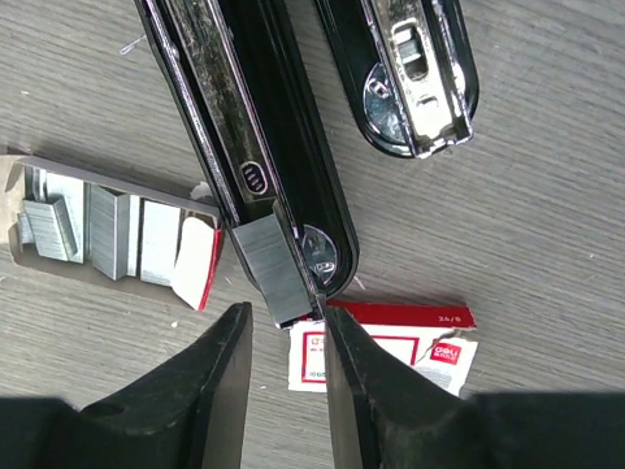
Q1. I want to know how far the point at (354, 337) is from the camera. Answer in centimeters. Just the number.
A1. 11.5

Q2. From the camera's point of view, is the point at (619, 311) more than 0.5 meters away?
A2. no

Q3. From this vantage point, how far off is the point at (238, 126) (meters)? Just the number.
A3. 0.133

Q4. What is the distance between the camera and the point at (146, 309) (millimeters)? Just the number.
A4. 202

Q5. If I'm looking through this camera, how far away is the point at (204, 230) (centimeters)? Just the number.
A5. 17.0

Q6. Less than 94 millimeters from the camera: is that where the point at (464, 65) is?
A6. no

